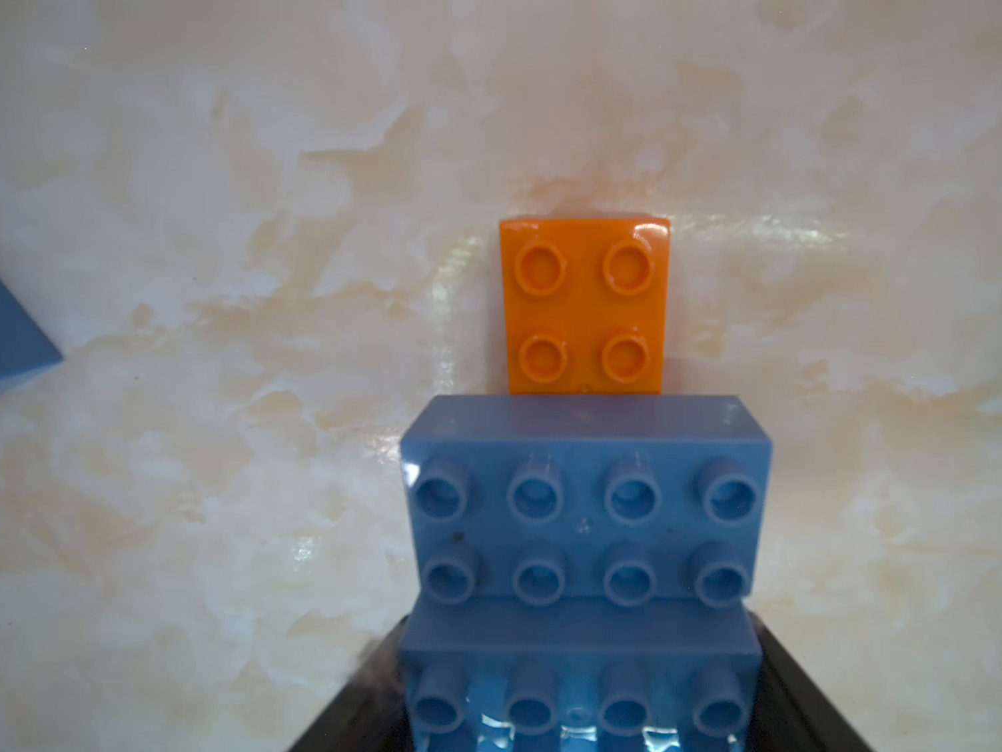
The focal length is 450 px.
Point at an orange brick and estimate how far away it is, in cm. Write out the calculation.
Location: (585, 271)
Endpoints: (505, 305), (665, 305)
Span in pixels = 665 - 505 = 160 px
Physical span: about 3.0 cm
Depth = focal length * physical span / span in pixels = 450 * 3.0 / 160 = 8.4 cm
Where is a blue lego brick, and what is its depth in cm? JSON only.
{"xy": [572, 685], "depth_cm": 7.9}
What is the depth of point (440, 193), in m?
0.100
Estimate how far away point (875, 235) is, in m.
0.101
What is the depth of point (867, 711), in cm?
14.9
